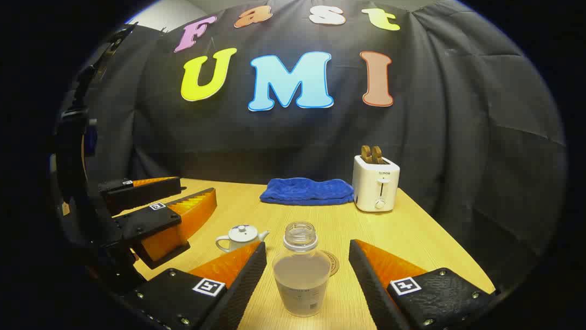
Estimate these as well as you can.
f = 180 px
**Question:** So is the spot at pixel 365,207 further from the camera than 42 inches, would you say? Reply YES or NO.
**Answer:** NO

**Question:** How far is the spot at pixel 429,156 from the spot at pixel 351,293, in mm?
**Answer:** about 622 millimeters

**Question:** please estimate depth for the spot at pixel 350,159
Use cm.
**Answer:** about 62.1 centimeters

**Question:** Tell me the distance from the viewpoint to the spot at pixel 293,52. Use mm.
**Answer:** about 563 millimeters

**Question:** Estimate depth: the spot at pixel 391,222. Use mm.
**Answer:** about 376 millimeters

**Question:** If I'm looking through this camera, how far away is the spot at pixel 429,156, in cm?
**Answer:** about 52.5 centimeters

